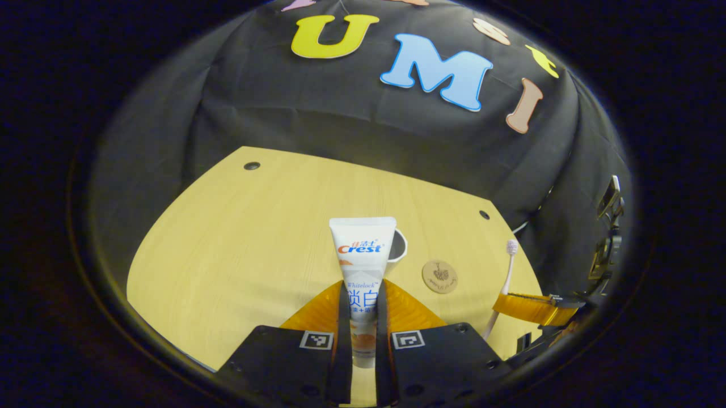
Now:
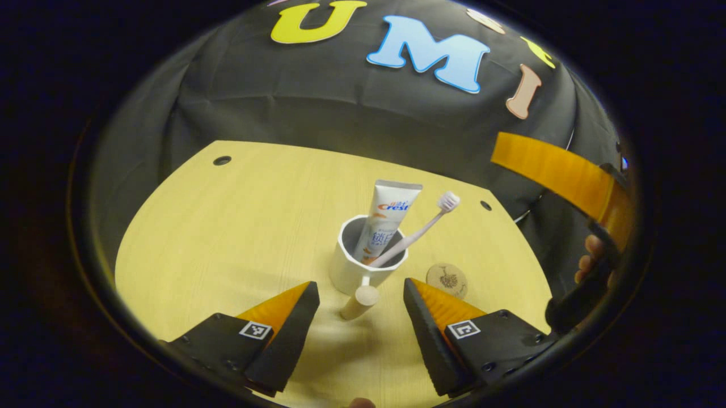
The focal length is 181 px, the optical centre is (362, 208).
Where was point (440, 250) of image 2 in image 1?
[435, 249]
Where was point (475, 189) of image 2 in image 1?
[476, 200]
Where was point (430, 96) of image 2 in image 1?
[435, 114]
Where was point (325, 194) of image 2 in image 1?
[342, 200]
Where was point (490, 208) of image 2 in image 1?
[488, 218]
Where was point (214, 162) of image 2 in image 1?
[241, 167]
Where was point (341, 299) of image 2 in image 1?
hidden
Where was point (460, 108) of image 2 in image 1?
[463, 126]
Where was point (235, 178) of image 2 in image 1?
[262, 185]
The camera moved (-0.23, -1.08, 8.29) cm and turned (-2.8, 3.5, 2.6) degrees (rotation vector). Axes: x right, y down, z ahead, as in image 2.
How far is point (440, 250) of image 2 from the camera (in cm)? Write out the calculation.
Same point in image 1: (435, 249)
Lens distortion: too large to triangulate
Depth ≈ 34.5 cm
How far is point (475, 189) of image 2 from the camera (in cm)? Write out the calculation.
Same point in image 1: (476, 200)
Lens distortion: too large to triangulate
Depth ≈ 67.6 cm
